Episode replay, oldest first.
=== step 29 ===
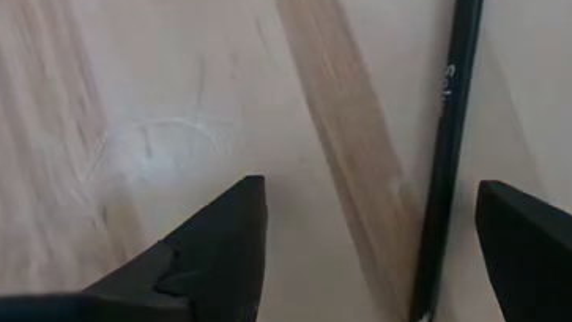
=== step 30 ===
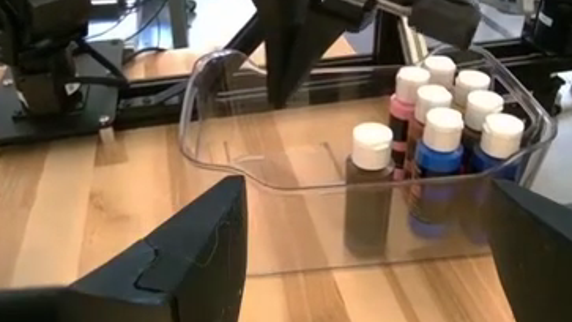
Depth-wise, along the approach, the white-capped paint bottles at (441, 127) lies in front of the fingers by 23.3 centimeters.
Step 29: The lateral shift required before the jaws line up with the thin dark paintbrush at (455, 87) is 1.6 centimeters right.
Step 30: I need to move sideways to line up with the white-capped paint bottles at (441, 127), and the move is 6.1 centimeters right.
